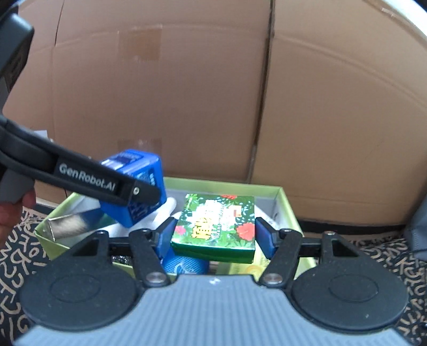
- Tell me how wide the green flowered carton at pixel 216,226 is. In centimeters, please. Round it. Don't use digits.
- five centimetres
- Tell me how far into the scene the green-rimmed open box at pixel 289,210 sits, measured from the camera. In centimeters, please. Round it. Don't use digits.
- twenty-two centimetres
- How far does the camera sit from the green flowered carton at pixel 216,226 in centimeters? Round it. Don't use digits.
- twelve centimetres
